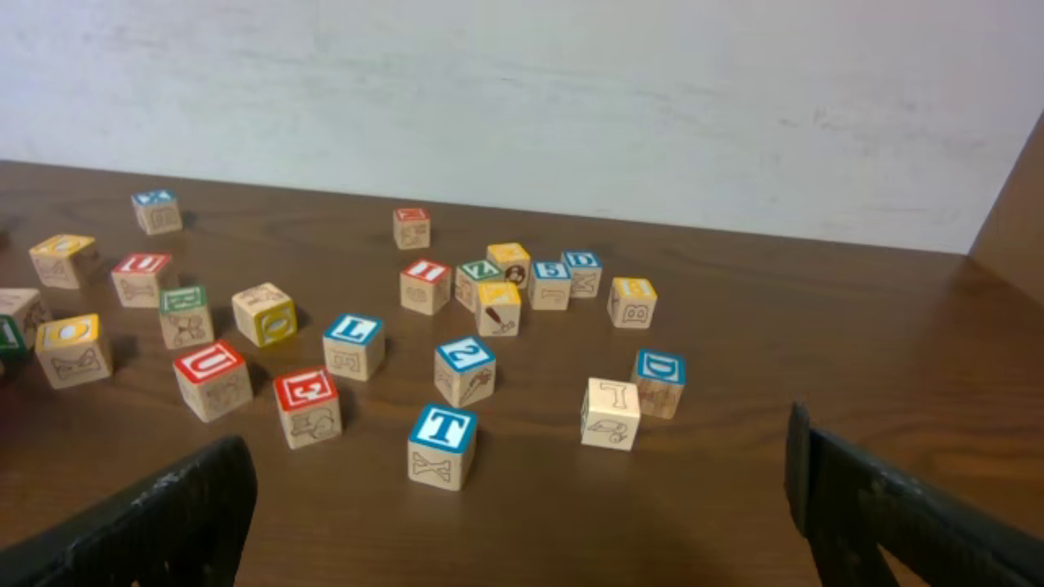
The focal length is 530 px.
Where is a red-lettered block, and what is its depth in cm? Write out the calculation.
Position in the image: (305, 390)
Edge pixels: (300, 373), (317, 441)
Span in pixels = √((317 − 300)² + (441 − 373)²) = 70 px
True span ≈ 4.0 cm
Depth = focal length × true span / span in pixels = 530 × 4.0 / 70 = 30.3 cm
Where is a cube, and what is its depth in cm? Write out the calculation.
Position in the image: (441, 447)
Edge pixels: (433, 485), (449, 408)
Span in pixels = √((449 − 433)² + (485 − 408)²) = 79 px
True span ≈ 4.1 cm
Depth = focal length × true span / span in pixels = 530 × 4.1 / 79 = 27.5 cm
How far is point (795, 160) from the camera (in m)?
0.595
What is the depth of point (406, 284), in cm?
41.7
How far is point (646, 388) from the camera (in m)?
0.338
